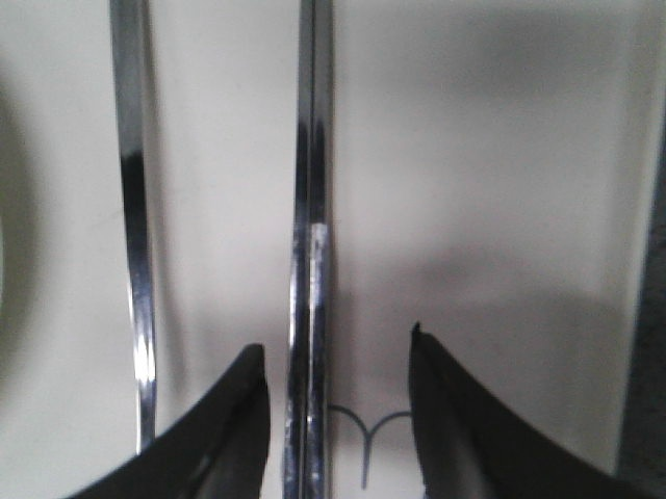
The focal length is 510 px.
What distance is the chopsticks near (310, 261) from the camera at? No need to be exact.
6 in

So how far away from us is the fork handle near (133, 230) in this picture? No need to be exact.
6 in

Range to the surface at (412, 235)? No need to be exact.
6 in

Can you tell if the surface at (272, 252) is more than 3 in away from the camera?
yes

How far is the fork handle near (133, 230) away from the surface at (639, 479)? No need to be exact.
6 in

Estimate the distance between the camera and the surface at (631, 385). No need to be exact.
5 in

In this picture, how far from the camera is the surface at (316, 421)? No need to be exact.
6 in

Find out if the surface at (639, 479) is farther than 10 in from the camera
no

